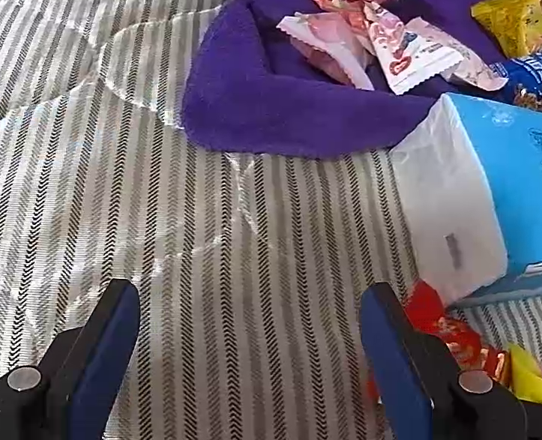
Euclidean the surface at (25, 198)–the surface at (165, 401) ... 10 cm
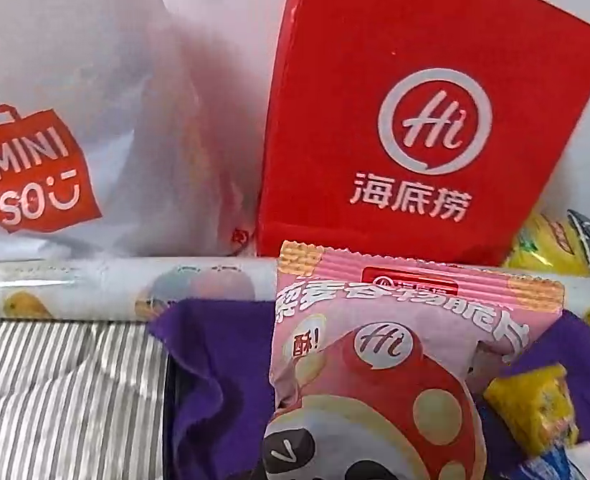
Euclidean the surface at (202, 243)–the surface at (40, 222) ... 13 cm
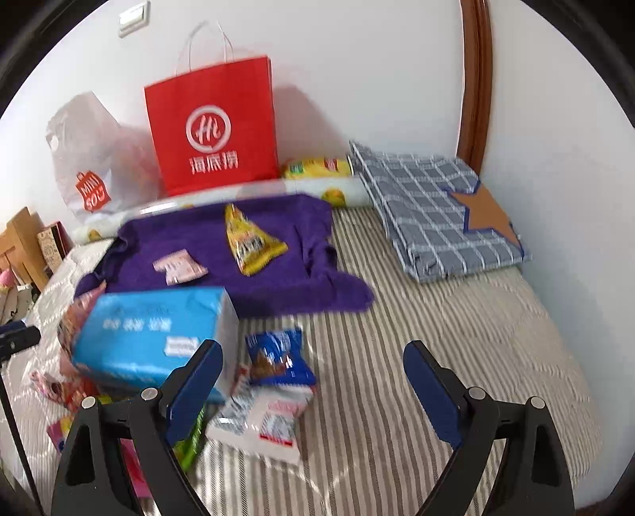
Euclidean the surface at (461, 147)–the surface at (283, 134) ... 45 cm
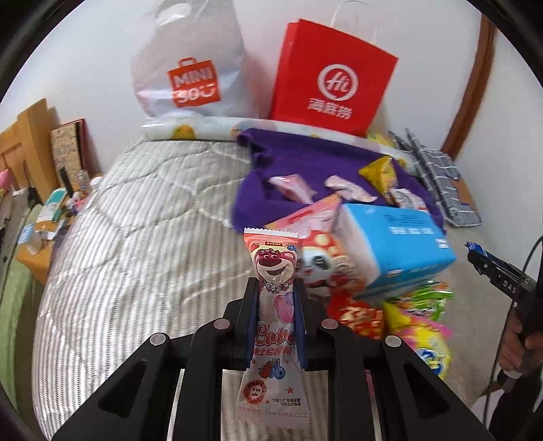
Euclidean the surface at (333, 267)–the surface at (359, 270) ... 3 cm
